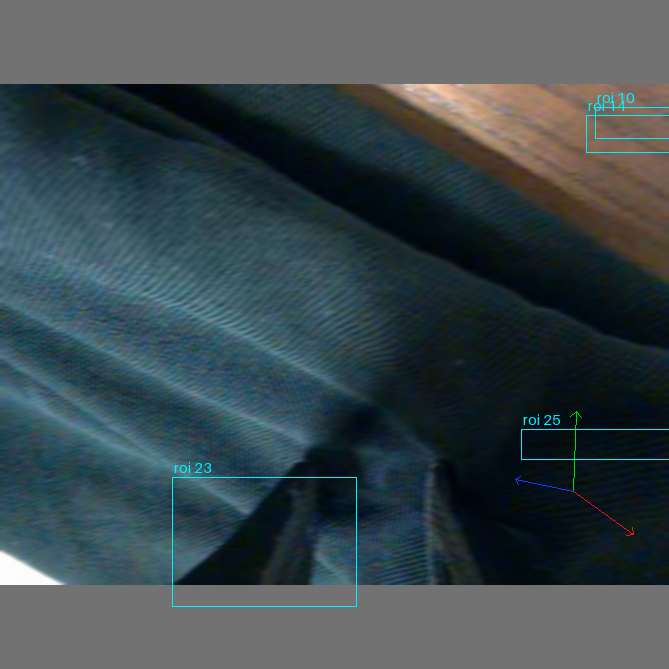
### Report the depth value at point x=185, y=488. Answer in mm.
121

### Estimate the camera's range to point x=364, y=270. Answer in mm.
78

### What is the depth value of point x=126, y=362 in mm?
101

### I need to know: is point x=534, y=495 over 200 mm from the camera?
No.

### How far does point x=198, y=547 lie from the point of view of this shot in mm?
123

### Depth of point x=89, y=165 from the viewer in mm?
82

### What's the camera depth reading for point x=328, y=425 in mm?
92

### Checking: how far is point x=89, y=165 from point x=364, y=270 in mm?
52

